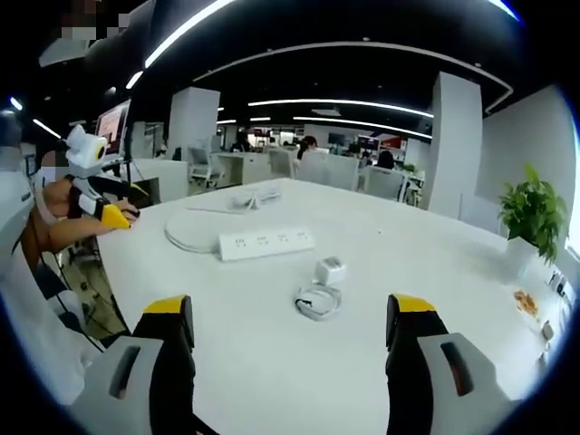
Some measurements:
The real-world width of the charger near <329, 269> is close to 5 centimetres.
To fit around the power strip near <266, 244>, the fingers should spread 6 centimetres.
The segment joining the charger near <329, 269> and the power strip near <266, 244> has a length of 14 centimetres.
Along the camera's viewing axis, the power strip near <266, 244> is 39 centimetres out.
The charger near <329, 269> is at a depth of 30 centimetres.
